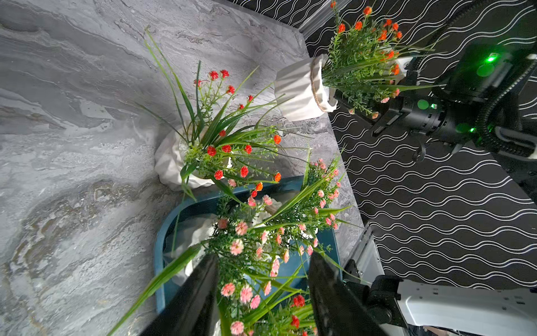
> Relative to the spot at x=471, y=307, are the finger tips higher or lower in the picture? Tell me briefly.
The finger tips are higher in the picture.
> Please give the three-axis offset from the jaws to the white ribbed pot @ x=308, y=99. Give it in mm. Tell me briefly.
72 millimetres right, 31 millimetres up and 257 millimetres forward, gripper frame.
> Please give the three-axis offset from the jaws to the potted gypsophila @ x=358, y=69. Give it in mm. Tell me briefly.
137 millimetres right, 75 millimetres up and 237 millimetres forward, gripper frame.
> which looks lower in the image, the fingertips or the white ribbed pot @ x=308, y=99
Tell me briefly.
The fingertips are lower in the image.
